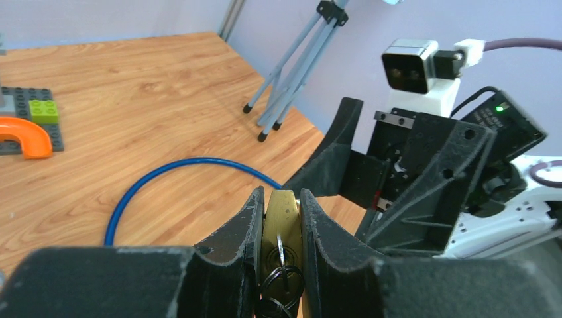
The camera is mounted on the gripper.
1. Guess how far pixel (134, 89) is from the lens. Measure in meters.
around 0.594 meters
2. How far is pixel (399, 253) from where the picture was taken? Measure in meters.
around 0.204 meters
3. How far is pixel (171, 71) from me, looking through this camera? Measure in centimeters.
around 68.7 centimeters
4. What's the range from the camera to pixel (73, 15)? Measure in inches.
around 21.6 inches
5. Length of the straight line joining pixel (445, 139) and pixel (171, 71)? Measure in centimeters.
around 64.5 centimeters
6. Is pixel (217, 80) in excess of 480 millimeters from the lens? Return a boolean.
true
